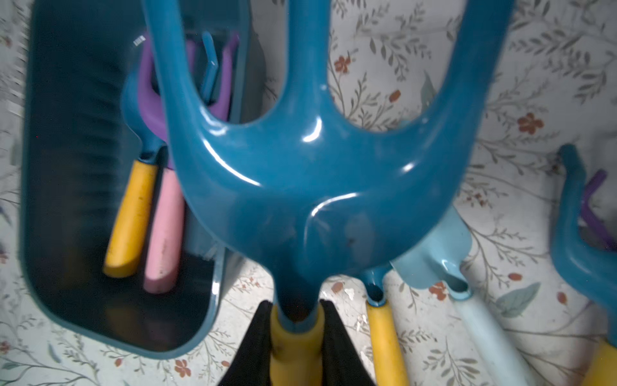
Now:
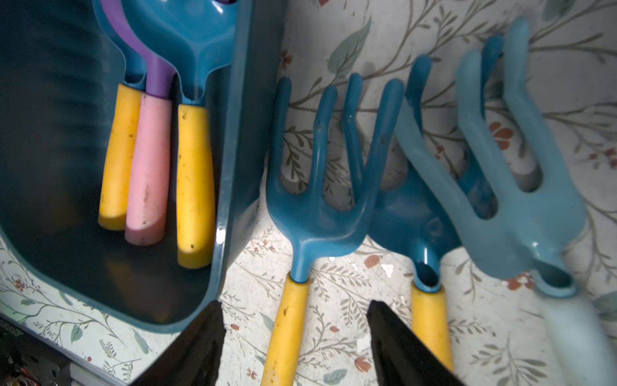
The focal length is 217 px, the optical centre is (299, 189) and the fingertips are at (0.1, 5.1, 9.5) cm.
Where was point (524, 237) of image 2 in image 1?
[437, 258]
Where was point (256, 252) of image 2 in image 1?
[244, 289]
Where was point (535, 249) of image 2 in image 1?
[444, 266]
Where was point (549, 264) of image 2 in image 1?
[454, 276]
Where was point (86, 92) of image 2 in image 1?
[105, 165]
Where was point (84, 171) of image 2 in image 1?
[95, 228]
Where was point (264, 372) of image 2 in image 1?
out of view
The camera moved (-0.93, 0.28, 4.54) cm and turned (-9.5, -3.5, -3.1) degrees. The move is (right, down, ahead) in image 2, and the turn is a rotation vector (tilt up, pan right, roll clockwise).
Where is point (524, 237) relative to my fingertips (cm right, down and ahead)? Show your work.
Same point in image 1: (437, 258)
Lens distortion: small
With the camera's turn undone = (437, 258) rotated by (9.5, 3.5, 3.1) degrees = (447, 230)
Disparity in x = 447 - 524 = -77 px
Pixels from centre = 447 - 299 = 148 px
Depth = (focal length * move right - pixels from centre * move ahead) / disparity = (217 * (-0.93) - 148 * 4.54) / (-77) = (-201.81 - 671.92) / (-77) = -873.73 / (-77) = 11.3 cm
Right of the camera = (x - centre x) * depth / focal length = (524 - 299) * 11.3 / 217 = 11.7 cm
Down from the camera = (y - centre y) * depth / focal length = (237 - 189) * 11.3 / 217 = 2.5 cm
From the fingertips = (right, down, depth) - fingertips = (11.7, 2.5, 11.3) - (0.1, 5.1, 9.5) = (11.6, -2.6, 1.8) cm
Between the fingers? no
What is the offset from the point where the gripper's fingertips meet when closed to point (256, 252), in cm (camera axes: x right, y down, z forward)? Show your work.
Same point in image 1: (244, 289)
Lens distortion: small
With the camera's turn undone = (244, 289) rotated by (9.5, 3.5, 3.1) degrees = (257, 245)
Disparity in y = 245 - 252 = -7 px, too small to triangulate
Depth: about 16.9 cm
Right of the camera: about -3.3 cm
Down from the camera: about 4.6 cm
From the fingertips = (right, down, depth) - fingertips = (-3.3, 4.6, 16.9) - (0.1, 5.1, 9.5) = (-3.4, -0.5, 7.4) cm
Between the fingers? no
